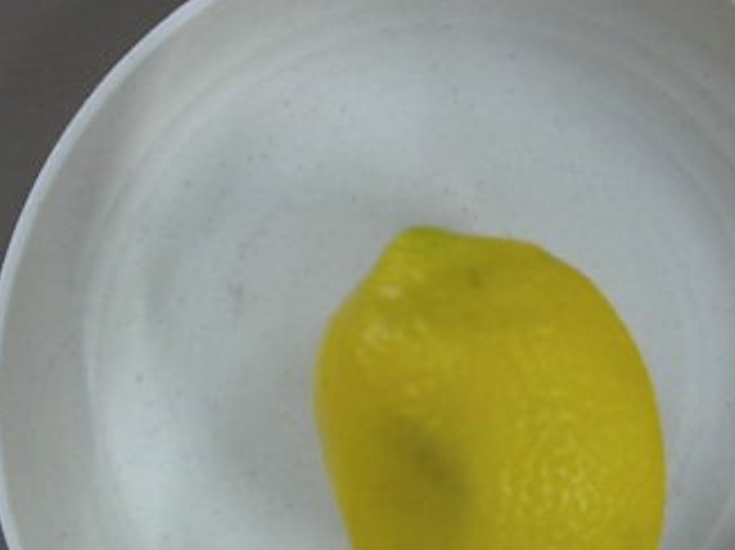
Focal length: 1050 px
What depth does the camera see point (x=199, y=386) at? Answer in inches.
around 9.2 in
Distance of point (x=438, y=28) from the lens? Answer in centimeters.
around 22.8 cm
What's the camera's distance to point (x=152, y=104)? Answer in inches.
around 8.4 in
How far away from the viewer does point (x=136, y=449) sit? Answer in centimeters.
around 23.1 cm
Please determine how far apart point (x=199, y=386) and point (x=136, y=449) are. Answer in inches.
around 0.8 in
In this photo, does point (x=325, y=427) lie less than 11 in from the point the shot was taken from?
yes
